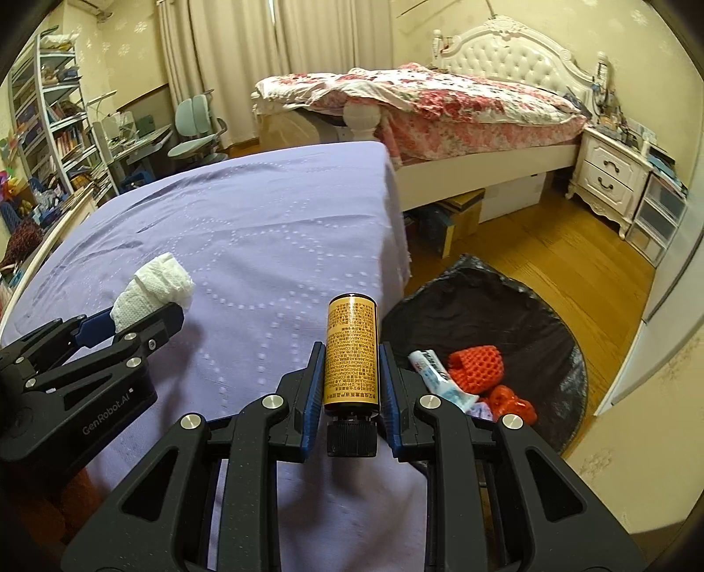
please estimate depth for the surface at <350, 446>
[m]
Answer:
Approx. 0.089 metres
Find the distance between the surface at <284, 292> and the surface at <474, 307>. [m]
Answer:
Approx. 0.278 metres
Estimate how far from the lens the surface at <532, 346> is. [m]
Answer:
Approx. 0.299 metres
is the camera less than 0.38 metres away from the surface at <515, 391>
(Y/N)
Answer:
Y
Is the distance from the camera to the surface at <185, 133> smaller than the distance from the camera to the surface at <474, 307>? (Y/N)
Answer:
N
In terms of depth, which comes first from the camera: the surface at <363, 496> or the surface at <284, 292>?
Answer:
The surface at <363, 496>
